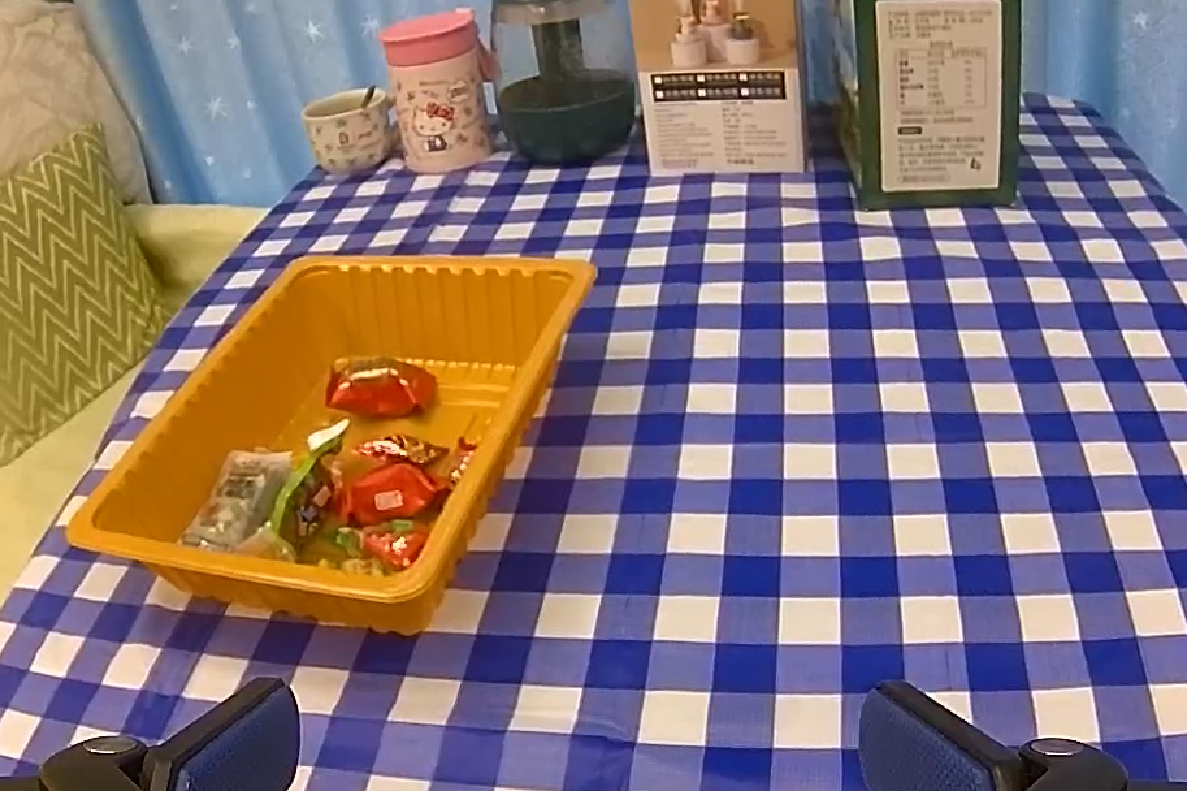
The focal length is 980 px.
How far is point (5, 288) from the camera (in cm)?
119.2
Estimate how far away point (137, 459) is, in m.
0.491
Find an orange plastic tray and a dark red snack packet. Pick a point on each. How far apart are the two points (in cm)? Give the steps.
Orange plastic tray: at (485, 325), depth ≈ 60.9 cm
Dark red snack packet: at (362, 384), depth ≈ 57.7 cm
Offset in the image plane ≈ 8.2 cm
Depth offset = 60.9 - 57.7 = 3.2 cm
Straight-line distance = √(offset in the image plane² + depth offset²) = √(8.2² + 3.2²) = 8.8 cm
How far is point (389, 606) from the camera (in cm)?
43.4
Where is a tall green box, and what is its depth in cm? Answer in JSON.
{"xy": [910, 1], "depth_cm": 60.0}
